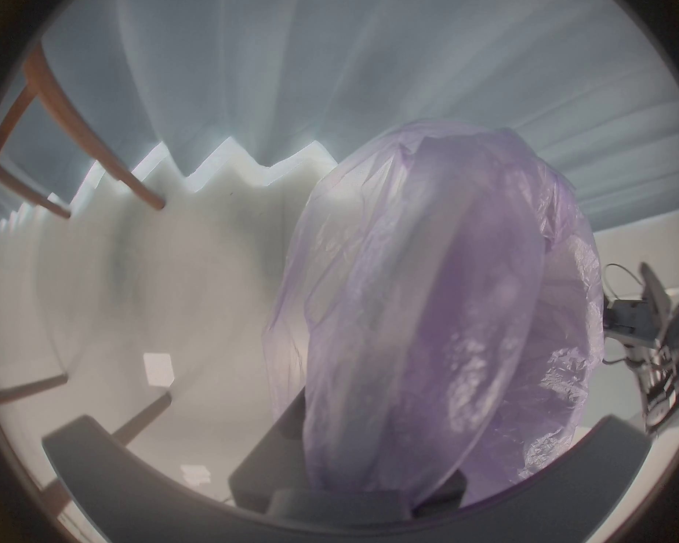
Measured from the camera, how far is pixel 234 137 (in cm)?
34.5

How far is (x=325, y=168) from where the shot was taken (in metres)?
0.491

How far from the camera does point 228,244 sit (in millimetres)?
379

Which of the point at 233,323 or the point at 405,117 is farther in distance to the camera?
the point at 233,323

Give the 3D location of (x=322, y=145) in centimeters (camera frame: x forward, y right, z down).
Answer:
(44.6, -4.7, -33.1)

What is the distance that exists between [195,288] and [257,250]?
15.9 centimetres

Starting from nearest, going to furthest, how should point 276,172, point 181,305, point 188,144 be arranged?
point 188,144 < point 181,305 < point 276,172

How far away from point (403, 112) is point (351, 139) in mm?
164

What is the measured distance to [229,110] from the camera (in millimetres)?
272

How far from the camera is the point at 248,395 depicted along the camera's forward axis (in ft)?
1.289

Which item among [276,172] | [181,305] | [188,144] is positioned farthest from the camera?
[276,172]

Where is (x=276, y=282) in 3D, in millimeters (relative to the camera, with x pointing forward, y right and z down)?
(416, -141, 24)

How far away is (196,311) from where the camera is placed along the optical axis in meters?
0.351

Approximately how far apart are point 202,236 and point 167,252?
0.087 m

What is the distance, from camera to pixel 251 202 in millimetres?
403

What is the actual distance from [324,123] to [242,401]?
2.259ft

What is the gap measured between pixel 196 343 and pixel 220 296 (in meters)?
0.126

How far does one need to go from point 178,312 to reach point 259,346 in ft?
0.650

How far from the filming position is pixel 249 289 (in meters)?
0.396

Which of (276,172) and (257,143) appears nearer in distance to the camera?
(257,143)

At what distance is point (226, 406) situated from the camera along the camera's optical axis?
0.371 metres

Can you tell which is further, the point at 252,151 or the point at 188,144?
the point at 252,151

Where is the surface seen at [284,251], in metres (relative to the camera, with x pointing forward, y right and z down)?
(0.424, -0.124, -0.044)
